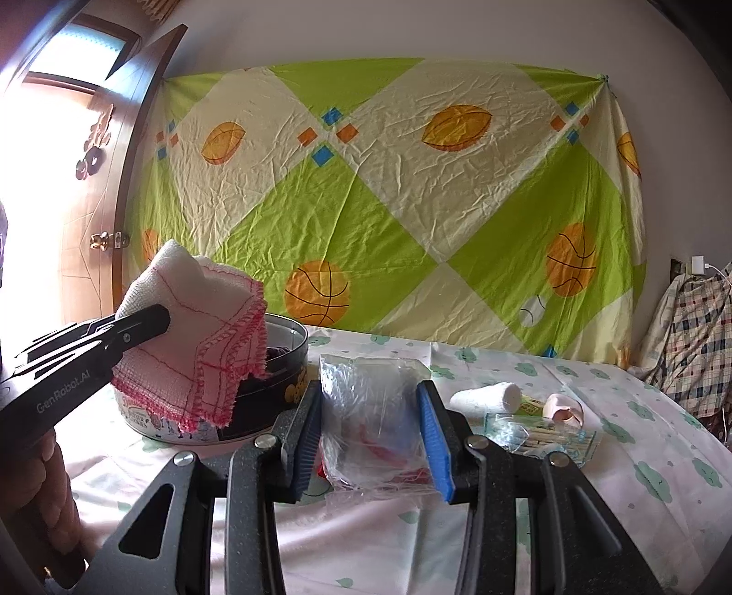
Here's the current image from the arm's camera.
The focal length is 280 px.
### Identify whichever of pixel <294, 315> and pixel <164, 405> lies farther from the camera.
Probably pixel <294, 315>.

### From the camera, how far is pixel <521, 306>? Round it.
I'd estimate 52 cm.

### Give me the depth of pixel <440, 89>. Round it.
Approximately 44 cm.

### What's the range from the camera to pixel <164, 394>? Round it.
Around 13 cm.

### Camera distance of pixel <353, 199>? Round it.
52 cm from the camera.

